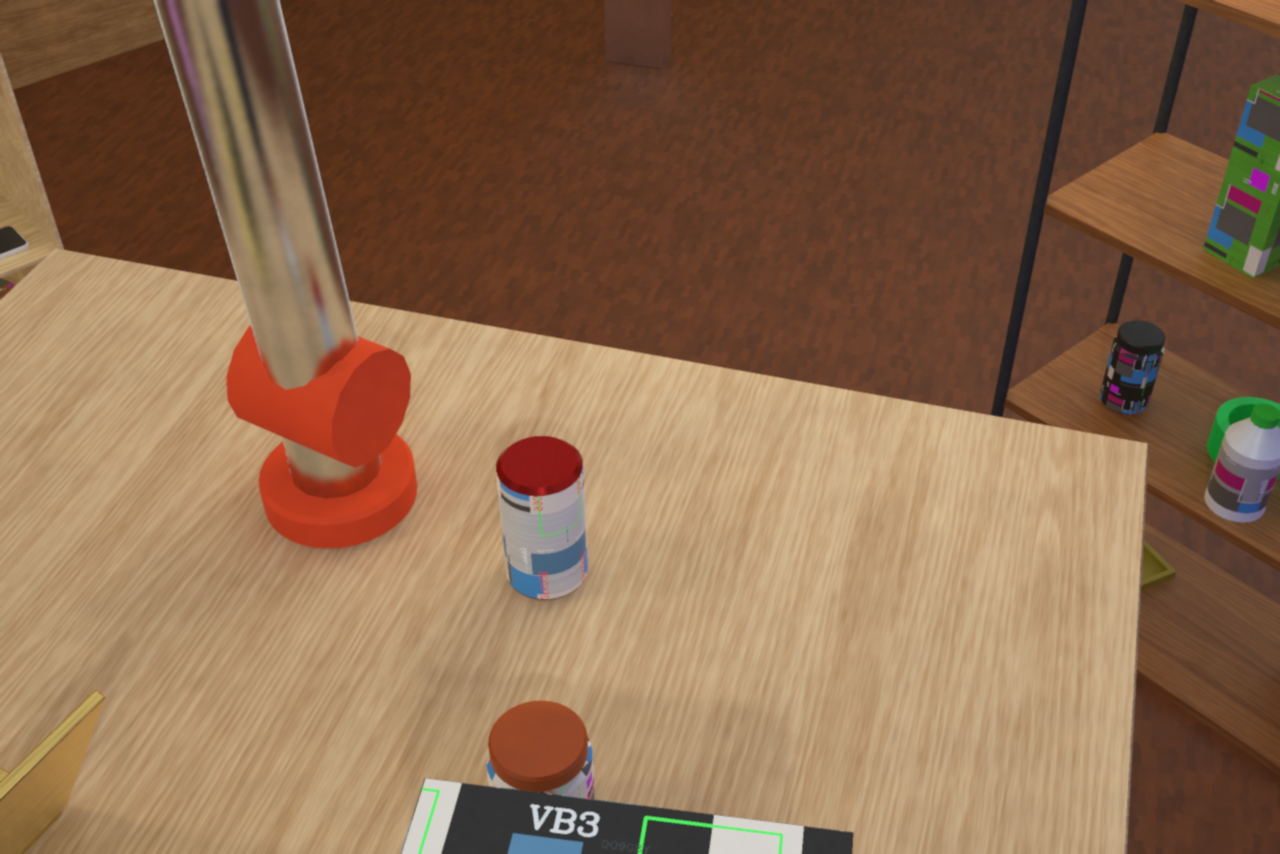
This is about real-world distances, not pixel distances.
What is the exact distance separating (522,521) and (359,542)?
0.176 meters

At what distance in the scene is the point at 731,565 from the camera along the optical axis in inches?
46.38

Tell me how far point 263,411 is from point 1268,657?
1.444 metres

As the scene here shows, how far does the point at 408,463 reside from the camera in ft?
4.010

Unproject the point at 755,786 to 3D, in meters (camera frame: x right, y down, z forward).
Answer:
(0.081, 0.252, 1.018)

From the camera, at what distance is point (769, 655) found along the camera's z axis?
3.631 feet

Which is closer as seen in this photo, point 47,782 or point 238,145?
point 47,782

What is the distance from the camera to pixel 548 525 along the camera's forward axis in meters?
1.093

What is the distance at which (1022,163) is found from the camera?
295.2 centimetres

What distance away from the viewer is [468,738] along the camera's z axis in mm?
1051

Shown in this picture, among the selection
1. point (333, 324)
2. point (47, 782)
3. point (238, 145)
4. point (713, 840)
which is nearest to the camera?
point (713, 840)

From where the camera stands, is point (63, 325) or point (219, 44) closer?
point (219, 44)

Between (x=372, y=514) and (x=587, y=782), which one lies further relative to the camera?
(x=372, y=514)

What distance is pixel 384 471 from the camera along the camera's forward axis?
1215 mm

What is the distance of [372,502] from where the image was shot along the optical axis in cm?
118.7

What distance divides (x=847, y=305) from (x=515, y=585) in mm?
1553

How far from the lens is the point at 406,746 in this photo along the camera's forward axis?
1046 millimetres

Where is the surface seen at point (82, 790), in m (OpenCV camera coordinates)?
(-0.391, 0.255, 1.020)

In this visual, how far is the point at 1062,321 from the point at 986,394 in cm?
26.1

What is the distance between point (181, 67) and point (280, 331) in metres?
0.216

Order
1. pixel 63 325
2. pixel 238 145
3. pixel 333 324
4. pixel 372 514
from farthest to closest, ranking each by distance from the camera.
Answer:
pixel 63 325
pixel 372 514
pixel 333 324
pixel 238 145

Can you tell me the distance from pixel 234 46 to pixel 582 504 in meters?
0.415

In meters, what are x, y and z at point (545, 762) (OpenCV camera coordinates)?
(-0.060, 0.212, 0.920)
